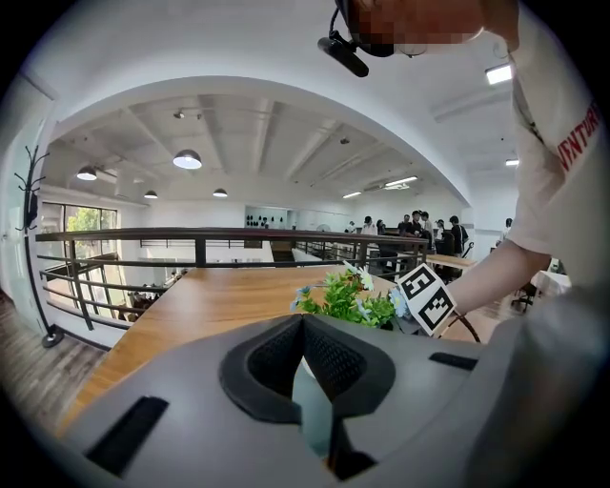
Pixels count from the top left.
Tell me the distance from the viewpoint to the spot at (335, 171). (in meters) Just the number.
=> 4.934
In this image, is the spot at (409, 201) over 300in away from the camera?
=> nope
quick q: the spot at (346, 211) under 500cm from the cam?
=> nope
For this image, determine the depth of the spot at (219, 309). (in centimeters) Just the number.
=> 35.9
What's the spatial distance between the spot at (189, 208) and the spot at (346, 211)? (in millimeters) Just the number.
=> 6965
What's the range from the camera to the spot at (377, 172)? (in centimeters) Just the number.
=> 472.0
